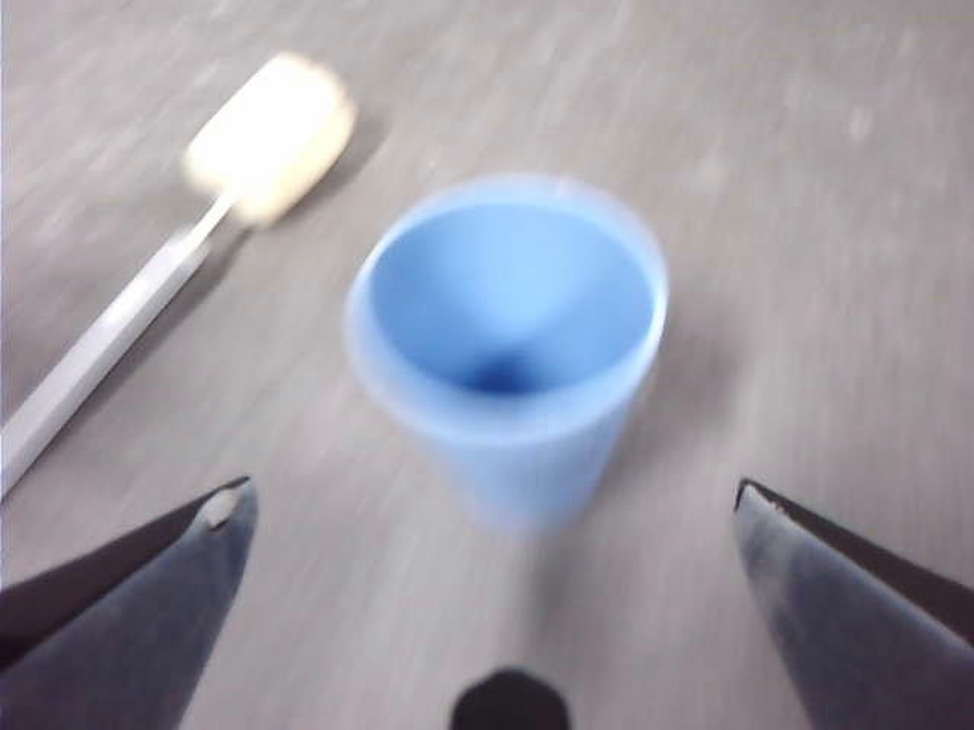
### how far do my fingers have to go to hit the cup, each way
Answer in cm. Return JSON. Use signs: + is right and up and forward.
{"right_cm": 0.3, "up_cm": 0.8, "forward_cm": 9.8}

### Where along the depth axis is the brush handle, counting from the camera, in cm? Return JSON.
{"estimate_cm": 30.7}

### Does reaching the brush handle mean moving the hand left or right? Return JSON.
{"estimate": "left"}

